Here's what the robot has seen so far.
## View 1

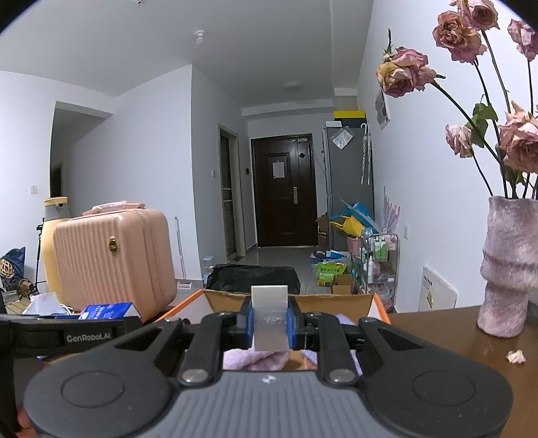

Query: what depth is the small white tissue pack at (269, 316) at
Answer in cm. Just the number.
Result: 12
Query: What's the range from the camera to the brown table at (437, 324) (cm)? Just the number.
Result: 38
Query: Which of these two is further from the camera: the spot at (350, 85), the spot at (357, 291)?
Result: spot at (350, 85)
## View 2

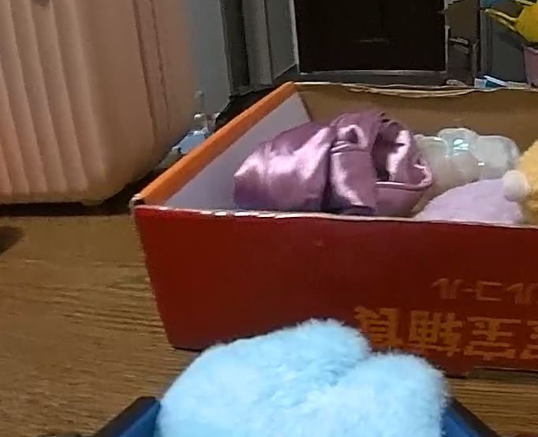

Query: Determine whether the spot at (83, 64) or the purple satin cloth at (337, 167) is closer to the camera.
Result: purple satin cloth at (337, 167)
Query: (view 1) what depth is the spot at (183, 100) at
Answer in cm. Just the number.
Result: 244
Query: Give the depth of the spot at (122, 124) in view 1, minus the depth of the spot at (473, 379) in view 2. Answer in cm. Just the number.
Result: 245
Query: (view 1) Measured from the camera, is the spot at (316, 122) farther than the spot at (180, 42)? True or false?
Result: true
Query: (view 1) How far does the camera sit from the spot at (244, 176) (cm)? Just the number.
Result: 431
